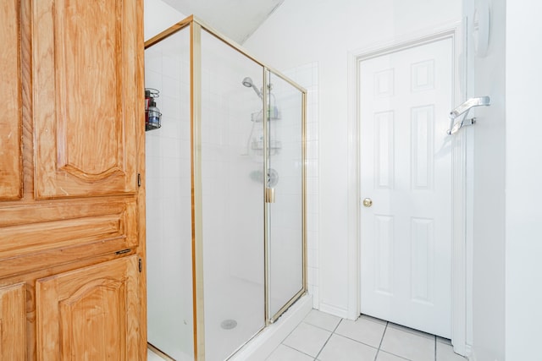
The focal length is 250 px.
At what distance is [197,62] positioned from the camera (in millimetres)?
1145

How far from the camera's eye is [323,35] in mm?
1979

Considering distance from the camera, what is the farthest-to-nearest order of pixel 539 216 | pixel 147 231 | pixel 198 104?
pixel 147 231 → pixel 198 104 → pixel 539 216

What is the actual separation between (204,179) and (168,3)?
4.69 ft

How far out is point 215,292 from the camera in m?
1.30

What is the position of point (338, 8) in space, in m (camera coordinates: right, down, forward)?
(0.52, -1.33, 1.91)

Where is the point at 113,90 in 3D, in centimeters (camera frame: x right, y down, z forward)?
(-55, -32, 87)

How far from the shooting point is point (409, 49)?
1.74m

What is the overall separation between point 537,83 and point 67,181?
1341 millimetres

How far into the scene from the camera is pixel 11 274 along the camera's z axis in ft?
2.18

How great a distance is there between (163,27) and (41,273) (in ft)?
5.63

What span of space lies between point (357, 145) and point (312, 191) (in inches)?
19.9

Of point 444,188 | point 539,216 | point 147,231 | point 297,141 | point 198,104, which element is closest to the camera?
point 539,216

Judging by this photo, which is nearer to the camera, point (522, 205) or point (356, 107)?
point (522, 205)

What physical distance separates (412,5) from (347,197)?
137cm

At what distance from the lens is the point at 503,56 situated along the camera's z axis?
684 mm

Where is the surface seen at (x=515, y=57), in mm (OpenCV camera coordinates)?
(640, -322, 651)

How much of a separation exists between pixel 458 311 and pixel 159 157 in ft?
6.53

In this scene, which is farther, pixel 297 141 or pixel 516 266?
pixel 297 141

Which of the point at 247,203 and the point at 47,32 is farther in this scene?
the point at 247,203

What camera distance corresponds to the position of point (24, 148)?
684mm

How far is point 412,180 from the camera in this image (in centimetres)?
175

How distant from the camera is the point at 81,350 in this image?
79 centimetres
